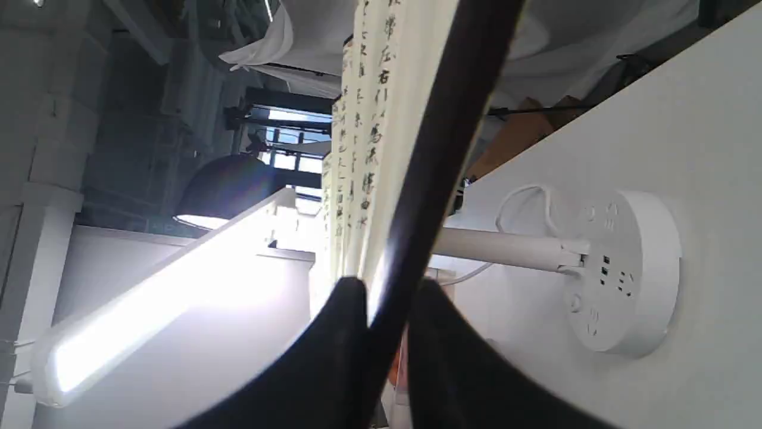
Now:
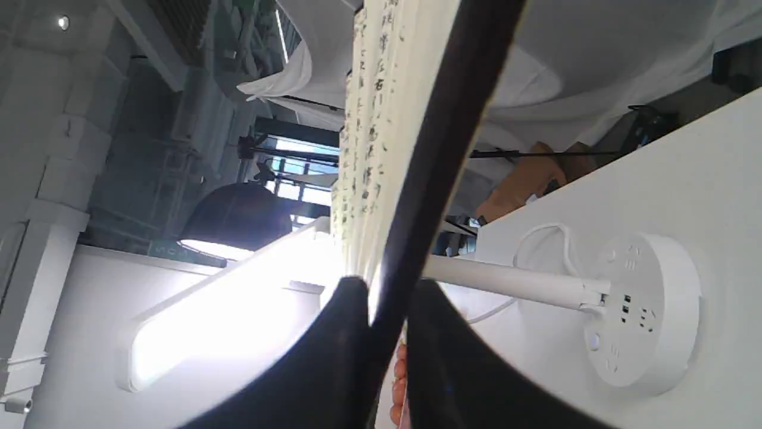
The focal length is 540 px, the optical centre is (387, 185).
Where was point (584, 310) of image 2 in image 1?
[563, 271]
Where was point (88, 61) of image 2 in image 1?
[68, 38]
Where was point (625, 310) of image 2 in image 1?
[604, 271]
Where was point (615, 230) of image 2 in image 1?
[596, 189]
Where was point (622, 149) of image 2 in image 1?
hidden
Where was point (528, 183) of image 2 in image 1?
[518, 141]
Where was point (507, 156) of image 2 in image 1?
[497, 114]
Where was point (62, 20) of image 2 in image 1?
out of view
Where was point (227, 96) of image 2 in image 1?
[215, 67]
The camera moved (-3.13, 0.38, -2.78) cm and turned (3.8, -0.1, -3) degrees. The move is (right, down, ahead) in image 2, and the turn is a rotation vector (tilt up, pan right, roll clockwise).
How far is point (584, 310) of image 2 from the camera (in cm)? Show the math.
Match in image 1: (563, 271)
Lens distortion: small
Corrected for the turn = (563, 271) rotated by (-3.8, 0.1, 3) degrees = (561, 318)
Parallax in x = 561 - 584 = -23 px
Pixels from centre = 561 - 387 = 174 px
Depth = (focal length * move right - pixels from centre * move ahead) / parallax = (540 * (-3.13) - 174 * (-2.78)) / (-23) = (-1690.2 - (-483.72)) / (-23) = -1206.48 / (-23) = 52.5 cm
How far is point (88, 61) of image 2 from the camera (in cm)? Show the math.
Match in image 1: (68, 38)
Lens distortion: small
Corrected for the turn = (68, 38) rotated by (-3.8, 0.1, 3) degrees = (82, 60)
Parallax in x = 82 - 88 = -6 px, too small to triangulate
Depth by eye: about 415.1 cm
